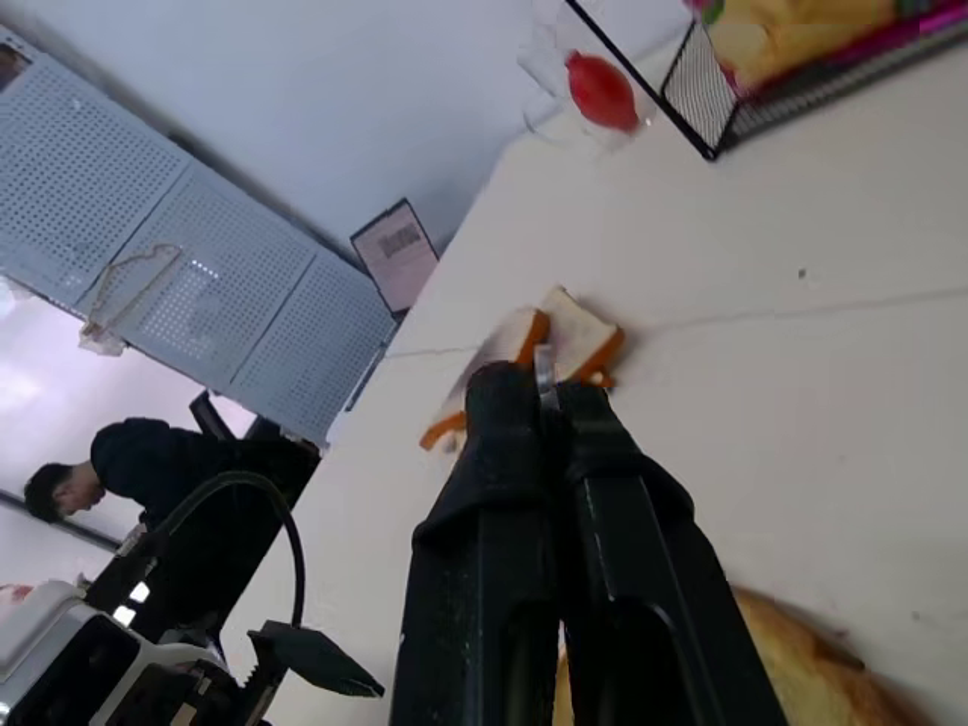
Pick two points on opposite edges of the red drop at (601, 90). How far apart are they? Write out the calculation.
Physical size ≈ 6.5 cm
Edge pixels: (594, 57), (609, 128)
Size in pixels = sqrt((609 - 594)^2 + (128 - 57)^2) = 73 px
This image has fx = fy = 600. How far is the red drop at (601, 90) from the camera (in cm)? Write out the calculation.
Depth = focal length * physical size / size in pixels = 600 * 6.5 / 73 = 53.4 cm
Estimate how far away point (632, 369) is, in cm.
38.2
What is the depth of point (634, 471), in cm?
7.0
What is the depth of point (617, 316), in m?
0.431
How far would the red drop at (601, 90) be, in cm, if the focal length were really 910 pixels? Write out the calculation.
Depth = focal length * physical size / size in pixels = 910 * 6.5 / 73 = 81.0 cm
